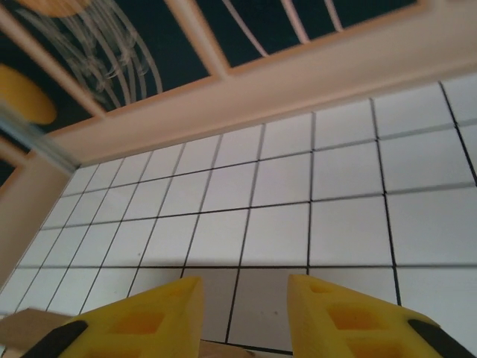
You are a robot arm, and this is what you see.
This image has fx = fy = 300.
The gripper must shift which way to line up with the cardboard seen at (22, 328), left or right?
left
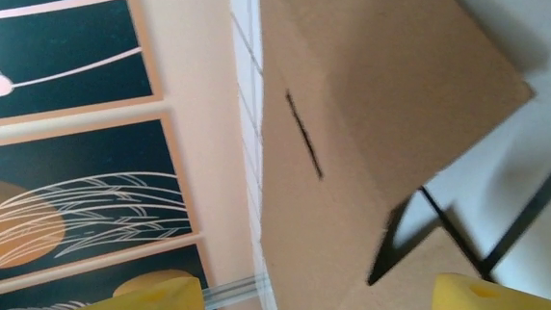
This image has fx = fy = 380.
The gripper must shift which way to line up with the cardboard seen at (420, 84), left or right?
right
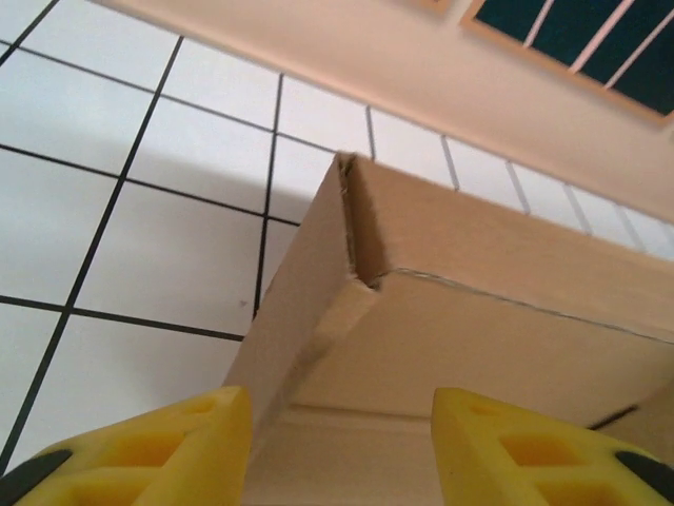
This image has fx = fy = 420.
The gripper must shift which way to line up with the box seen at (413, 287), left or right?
right
